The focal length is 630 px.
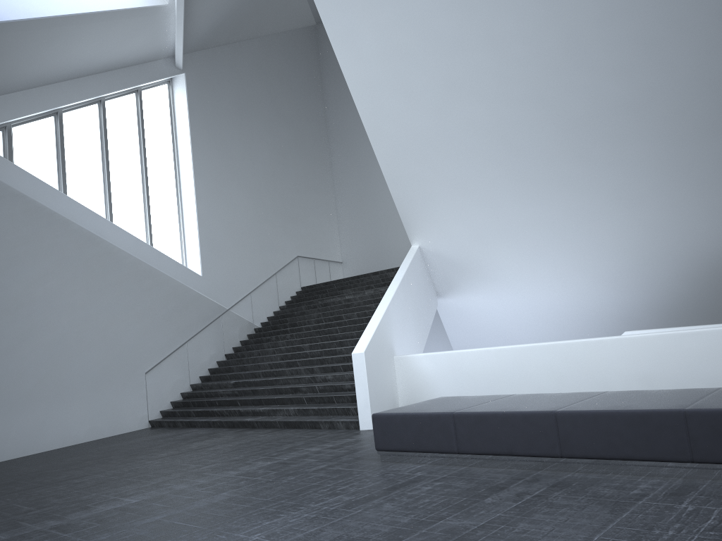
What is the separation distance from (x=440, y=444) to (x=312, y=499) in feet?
5.23

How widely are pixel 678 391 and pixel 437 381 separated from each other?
17.8 feet

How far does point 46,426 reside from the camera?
12.3 m

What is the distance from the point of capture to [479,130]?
1169cm

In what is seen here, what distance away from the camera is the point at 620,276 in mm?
13056

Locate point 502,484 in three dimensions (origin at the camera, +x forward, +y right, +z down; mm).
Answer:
(5661, 1280, 1944)

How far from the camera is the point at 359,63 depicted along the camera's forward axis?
38.8 feet

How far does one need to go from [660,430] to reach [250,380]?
1051 centimetres

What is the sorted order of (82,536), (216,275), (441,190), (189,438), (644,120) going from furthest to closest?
(216,275)
(441,190)
(189,438)
(644,120)
(82,536)

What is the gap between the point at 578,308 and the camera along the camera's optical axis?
1472 centimetres

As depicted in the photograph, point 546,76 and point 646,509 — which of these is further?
point 546,76

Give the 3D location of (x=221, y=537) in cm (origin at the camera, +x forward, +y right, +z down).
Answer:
(499, -112, 213)

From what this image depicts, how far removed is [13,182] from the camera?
1242 cm

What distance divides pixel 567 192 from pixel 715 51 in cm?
387

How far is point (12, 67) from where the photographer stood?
12.0 meters

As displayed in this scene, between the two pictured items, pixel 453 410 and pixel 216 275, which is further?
pixel 216 275

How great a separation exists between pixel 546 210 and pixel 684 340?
4.53m

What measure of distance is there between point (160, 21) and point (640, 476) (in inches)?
568

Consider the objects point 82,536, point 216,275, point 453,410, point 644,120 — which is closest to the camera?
point 82,536

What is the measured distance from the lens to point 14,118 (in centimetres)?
1268

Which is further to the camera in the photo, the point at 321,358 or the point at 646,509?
the point at 321,358

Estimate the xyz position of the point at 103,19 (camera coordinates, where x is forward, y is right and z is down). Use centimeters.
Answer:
(1307, -539, -525)

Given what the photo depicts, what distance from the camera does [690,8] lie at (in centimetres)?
809
